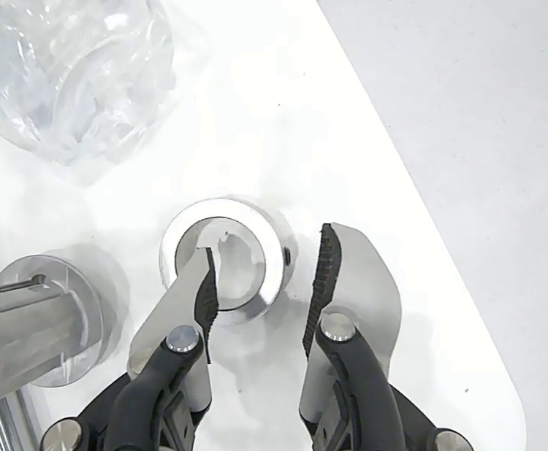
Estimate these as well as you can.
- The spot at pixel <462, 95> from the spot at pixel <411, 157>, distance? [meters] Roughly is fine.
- Roughly 0.17 m
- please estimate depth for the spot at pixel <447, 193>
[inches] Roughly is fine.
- Roughly 28 in
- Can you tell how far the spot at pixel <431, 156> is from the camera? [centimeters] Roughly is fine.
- Roughly 71 cm
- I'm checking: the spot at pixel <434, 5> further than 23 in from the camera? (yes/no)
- Yes
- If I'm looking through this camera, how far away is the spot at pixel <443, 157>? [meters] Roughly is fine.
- Roughly 0.71 m
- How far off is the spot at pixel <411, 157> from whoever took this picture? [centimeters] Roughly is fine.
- Roughly 71 cm
